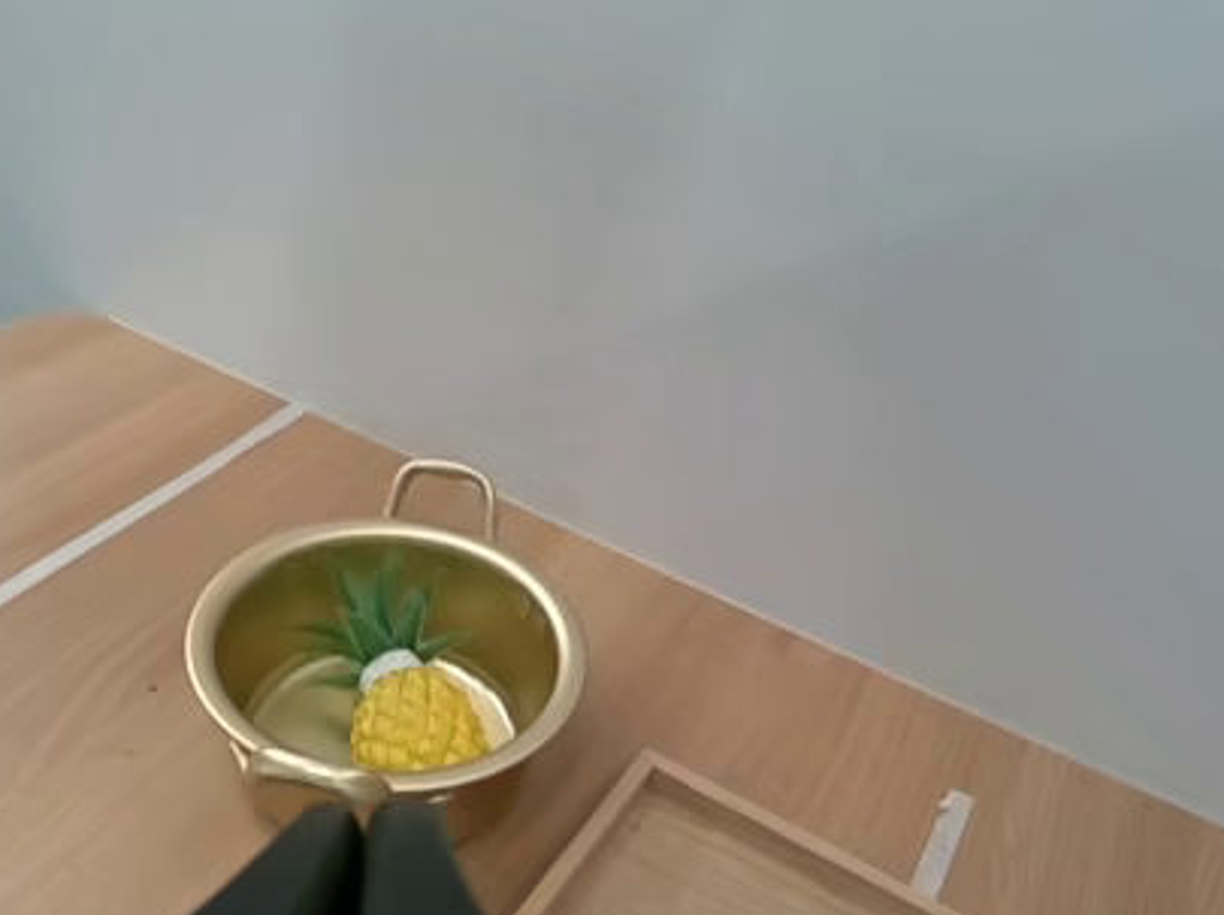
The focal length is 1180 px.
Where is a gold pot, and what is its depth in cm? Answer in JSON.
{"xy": [249, 659], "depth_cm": 52.4}
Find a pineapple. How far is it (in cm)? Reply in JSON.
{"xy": [418, 720], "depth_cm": 49.1}
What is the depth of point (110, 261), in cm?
79.2
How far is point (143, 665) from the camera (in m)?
0.56
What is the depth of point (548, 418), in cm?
65.4
